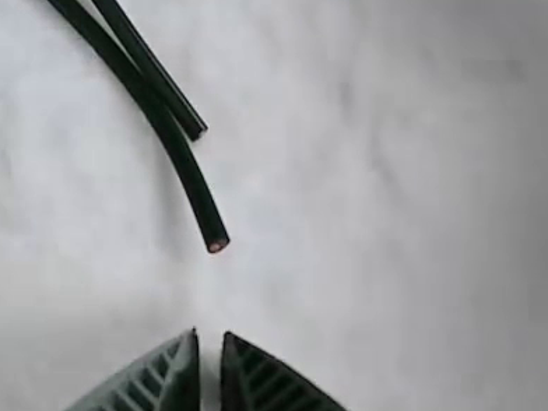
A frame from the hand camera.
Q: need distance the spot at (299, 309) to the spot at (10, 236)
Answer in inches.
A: 2.9 inches
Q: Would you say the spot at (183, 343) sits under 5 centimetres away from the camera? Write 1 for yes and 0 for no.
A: 0
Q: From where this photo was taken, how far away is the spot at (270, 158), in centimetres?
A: 16.0 centimetres
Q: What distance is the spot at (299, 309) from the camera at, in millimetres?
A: 155 millimetres
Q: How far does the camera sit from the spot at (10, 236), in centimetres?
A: 15.4 centimetres
